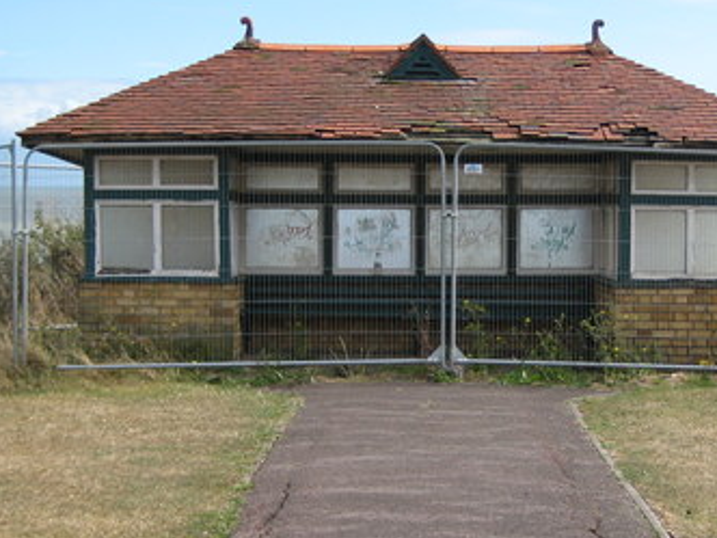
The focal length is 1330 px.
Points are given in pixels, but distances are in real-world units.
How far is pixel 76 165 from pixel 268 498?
344 inches

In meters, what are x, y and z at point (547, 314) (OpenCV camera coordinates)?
(2.28, 0.55, 16.04)

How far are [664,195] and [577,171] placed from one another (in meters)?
1.20

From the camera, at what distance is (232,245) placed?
15374 millimetres

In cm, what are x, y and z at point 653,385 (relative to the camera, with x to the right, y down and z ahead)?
(313, 123, 1398)

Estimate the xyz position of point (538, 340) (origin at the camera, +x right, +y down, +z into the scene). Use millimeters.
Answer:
(2128, 839, 15647)

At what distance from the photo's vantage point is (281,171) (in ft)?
52.4

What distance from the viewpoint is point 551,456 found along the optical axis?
9.95 meters

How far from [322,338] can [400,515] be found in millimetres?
7816

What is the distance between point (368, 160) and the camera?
16.1 meters

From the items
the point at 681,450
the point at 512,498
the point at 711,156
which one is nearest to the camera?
the point at 512,498

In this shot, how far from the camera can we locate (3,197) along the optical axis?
1461 cm

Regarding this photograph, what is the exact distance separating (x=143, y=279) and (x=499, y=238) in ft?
13.9

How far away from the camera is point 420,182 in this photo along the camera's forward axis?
16.2m

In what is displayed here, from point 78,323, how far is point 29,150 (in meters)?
1.99

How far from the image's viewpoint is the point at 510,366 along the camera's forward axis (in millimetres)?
14618

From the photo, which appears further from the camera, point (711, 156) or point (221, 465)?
point (711, 156)

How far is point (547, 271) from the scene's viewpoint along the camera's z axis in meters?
16.1

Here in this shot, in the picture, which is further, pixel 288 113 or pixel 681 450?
pixel 288 113

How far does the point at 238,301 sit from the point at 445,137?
118 inches

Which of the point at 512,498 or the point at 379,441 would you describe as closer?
the point at 512,498

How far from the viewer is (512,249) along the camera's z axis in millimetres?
16109

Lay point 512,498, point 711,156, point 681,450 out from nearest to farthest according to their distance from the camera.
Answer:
point 512,498
point 681,450
point 711,156
